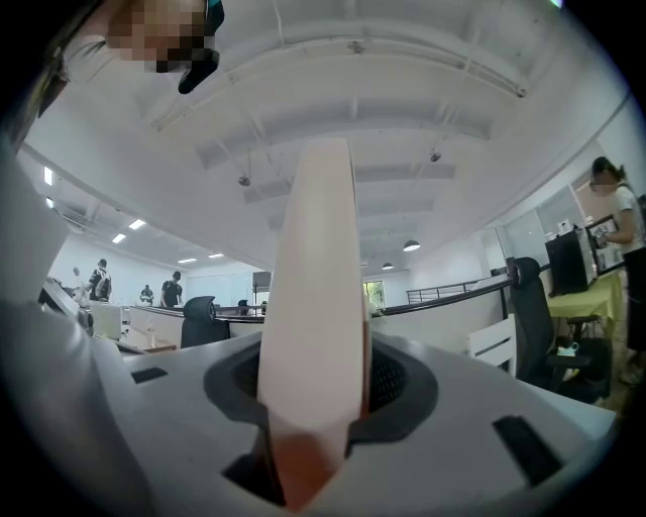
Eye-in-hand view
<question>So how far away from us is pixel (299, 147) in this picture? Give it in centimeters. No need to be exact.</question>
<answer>239cm</answer>
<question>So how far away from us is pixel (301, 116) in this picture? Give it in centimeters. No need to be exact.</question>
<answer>183cm</answer>
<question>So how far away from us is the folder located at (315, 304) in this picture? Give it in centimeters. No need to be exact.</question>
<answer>8cm</answer>
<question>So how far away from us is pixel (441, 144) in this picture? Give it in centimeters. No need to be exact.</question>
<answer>213cm</answer>
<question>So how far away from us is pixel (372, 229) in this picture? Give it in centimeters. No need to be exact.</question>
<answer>510cm</answer>
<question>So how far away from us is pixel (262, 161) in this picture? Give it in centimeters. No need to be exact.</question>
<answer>253cm</answer>
